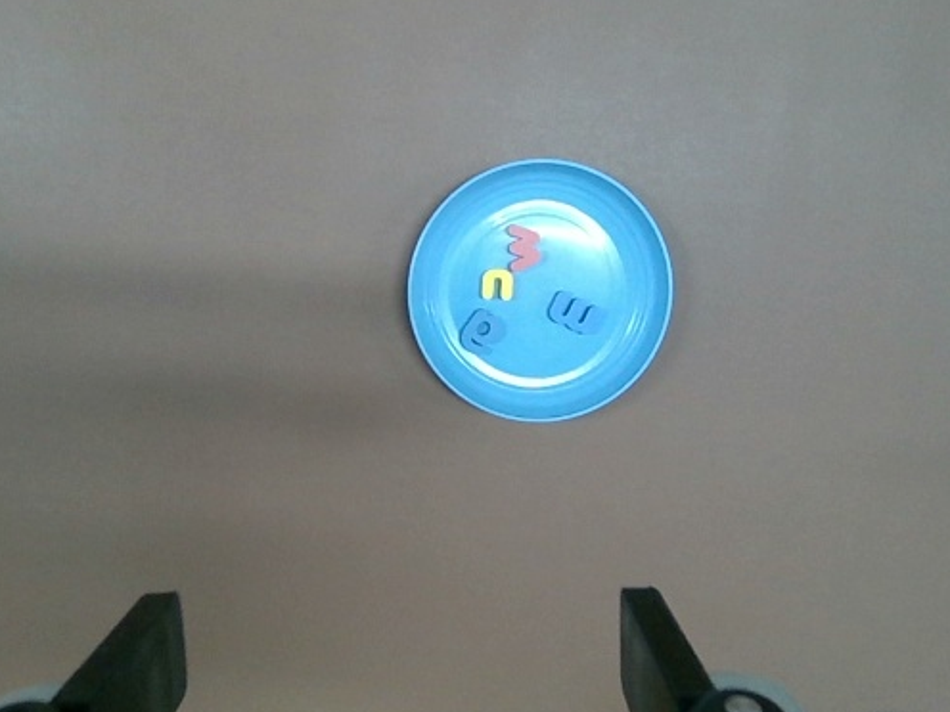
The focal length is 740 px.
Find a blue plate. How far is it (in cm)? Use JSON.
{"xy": [539, 268], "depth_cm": 56.8}
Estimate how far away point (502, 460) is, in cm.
59.7
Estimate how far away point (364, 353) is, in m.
0.586
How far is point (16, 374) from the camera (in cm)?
59.3
